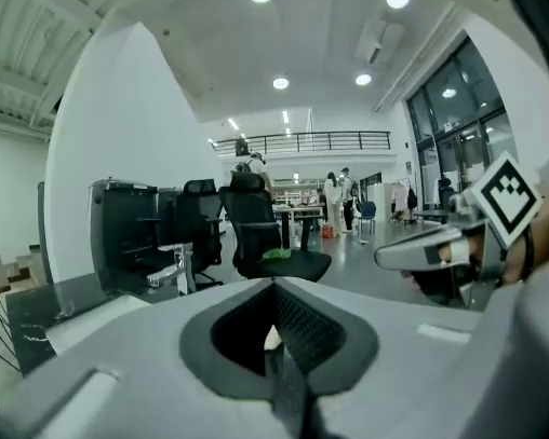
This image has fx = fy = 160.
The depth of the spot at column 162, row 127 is 1.94 m.
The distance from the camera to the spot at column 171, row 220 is 1.72 m.
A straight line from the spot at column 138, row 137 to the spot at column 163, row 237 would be 1.27 m long.
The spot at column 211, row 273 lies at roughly 1.89 m from the camera.
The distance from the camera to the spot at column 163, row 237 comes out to 1.67 m.
